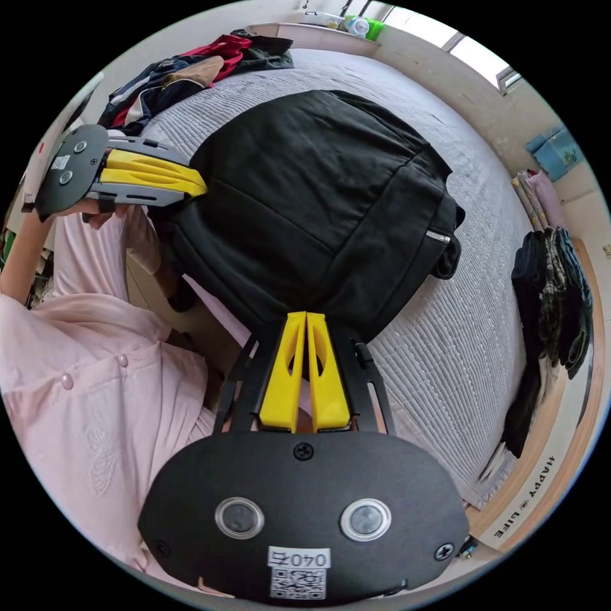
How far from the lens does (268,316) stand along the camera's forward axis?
166 millimetres

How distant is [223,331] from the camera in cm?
65.3

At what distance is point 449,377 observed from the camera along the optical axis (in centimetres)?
21.2

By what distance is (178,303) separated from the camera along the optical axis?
1.824 ft

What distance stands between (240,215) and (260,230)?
0.028 meters

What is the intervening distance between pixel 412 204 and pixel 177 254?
286mm

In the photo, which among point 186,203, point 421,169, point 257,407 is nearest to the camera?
point 257,407

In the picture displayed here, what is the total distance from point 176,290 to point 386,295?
638mm

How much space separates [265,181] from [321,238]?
9.1cm

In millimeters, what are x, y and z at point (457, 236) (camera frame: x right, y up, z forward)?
(280, 140, 240)

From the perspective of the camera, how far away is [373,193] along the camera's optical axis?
179 mm

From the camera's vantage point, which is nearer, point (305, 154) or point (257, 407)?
point (257, 407)

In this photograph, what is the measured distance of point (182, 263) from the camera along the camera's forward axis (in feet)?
0.540

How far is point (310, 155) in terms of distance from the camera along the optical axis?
16.8cm

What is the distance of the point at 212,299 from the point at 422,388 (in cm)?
29.4

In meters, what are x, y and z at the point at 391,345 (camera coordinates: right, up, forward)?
(0.104, -0.040, 0.200)

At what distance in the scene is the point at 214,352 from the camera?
2.096ft

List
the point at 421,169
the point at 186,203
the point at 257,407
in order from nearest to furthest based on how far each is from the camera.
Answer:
the point at 257,407, the point at 186,203, the point at 421,169

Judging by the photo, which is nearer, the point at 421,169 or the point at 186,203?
the point at 186,203

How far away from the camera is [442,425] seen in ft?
0.689

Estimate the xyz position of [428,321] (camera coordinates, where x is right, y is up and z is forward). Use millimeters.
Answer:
(169, -12, 211)

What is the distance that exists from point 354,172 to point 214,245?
18.5 centimetres
